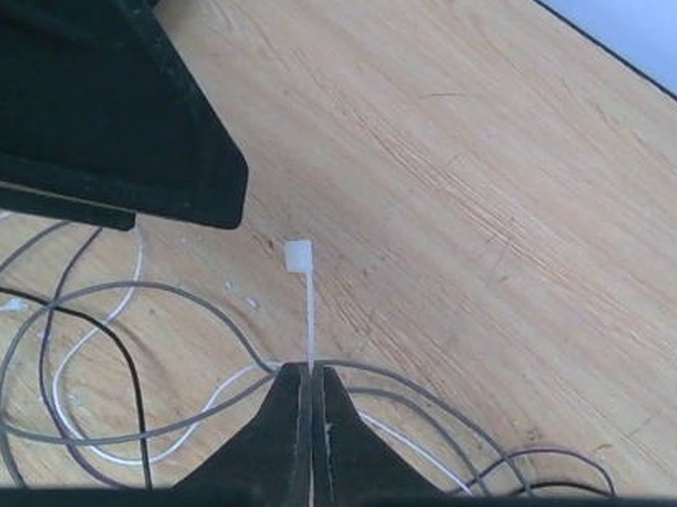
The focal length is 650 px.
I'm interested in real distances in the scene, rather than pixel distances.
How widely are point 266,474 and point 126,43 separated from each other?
0.07 metres

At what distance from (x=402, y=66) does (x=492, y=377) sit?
9.86 inches

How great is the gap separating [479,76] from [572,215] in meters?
0.14

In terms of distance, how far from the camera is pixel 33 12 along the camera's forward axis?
0.315 feet

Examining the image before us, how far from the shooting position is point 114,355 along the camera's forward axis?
33.4 centimetres

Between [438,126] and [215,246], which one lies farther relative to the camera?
[438,126]

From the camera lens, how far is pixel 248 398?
33.9 cm

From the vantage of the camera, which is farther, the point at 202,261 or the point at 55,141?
the point at 202,261

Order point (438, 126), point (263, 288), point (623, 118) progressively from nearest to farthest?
point (263, 288), point (438, 126), point (623, 118)

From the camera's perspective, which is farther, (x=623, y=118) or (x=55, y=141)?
(x=623, y=118)

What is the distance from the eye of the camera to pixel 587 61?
1.840 feet

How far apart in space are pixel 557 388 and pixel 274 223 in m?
0.20

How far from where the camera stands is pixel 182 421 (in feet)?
1.06

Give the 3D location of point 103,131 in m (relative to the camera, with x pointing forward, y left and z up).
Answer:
(0.105, 0.038, 0.020)

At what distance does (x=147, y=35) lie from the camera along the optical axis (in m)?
0.11

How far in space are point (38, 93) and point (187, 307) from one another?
0.27 metres

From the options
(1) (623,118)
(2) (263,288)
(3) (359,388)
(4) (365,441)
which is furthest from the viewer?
(1) (623,118)

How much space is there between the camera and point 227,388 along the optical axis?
0.34 metres

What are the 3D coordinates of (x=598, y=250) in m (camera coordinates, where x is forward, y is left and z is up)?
(0.452, -0.180, 0.002)

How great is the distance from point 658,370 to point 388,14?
0.33 meters

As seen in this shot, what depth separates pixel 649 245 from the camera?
467mm

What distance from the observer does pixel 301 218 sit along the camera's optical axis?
1.338 ft

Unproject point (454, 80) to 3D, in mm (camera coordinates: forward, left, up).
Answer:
(509, -89, 132)
